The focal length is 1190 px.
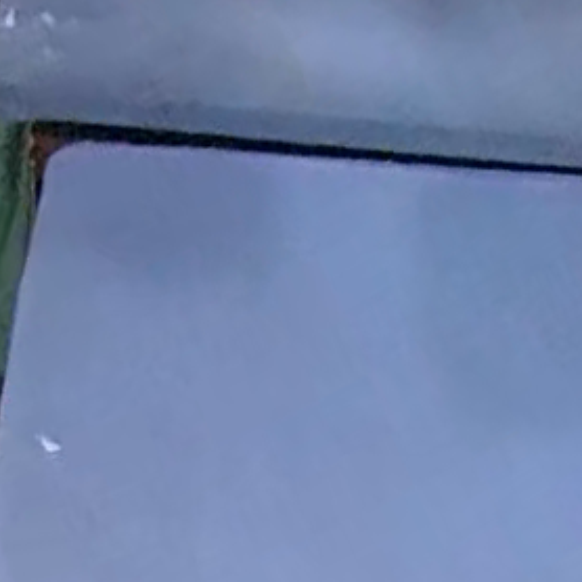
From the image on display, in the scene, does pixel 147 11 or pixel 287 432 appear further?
pixel 147 11

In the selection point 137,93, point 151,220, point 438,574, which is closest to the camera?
point 438,574

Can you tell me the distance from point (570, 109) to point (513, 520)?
1.227ft

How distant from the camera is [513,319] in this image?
85.3 centimetres

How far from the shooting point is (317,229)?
858mm

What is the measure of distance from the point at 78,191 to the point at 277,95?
0.643 feet

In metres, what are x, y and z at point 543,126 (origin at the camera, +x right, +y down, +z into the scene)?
(0.204, -0.133, 0.964)

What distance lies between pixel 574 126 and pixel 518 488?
33.8 cm

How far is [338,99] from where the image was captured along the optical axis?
960 mm

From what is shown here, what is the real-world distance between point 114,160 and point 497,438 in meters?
0.344

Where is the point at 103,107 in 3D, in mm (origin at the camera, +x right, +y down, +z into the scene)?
(-146, -142, 931)

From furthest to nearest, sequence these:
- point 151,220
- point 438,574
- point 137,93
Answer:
point 137,93, point 151,220, point 438,574

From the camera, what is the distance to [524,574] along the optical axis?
2.439 ft

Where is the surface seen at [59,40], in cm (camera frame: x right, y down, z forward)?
(-16.6, -17.9, 86.0)

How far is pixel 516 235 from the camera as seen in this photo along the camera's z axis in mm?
905

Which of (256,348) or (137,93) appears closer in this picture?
(256,348)

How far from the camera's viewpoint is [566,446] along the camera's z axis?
0.791m

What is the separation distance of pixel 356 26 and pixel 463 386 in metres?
0.333

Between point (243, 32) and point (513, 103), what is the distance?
0.741ft

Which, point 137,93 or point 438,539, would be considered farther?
point 137,93

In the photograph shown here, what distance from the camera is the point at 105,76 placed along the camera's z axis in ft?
2.935

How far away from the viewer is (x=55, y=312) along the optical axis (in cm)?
79.1

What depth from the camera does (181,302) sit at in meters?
0.817
